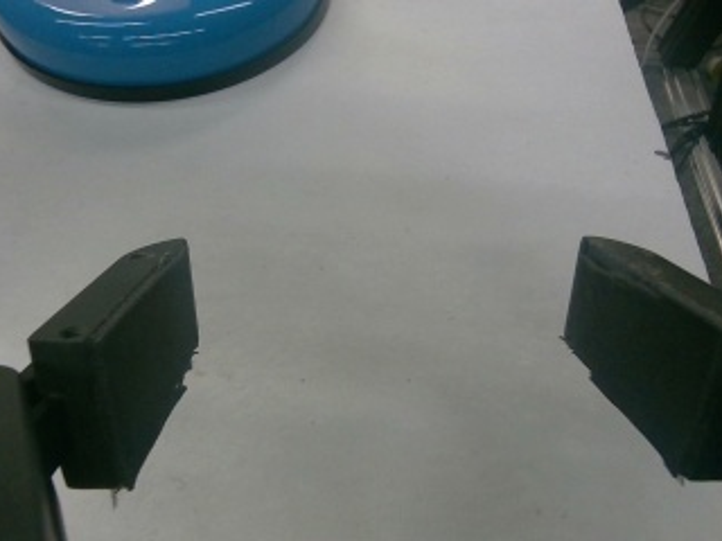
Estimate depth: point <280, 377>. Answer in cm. About 13 cm.
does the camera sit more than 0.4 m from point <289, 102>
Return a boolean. False
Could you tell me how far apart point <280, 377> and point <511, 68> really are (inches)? About 6 in.
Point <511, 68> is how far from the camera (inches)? About 8 in.
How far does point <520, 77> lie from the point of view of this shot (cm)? About 19 cm.
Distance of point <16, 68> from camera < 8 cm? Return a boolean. False
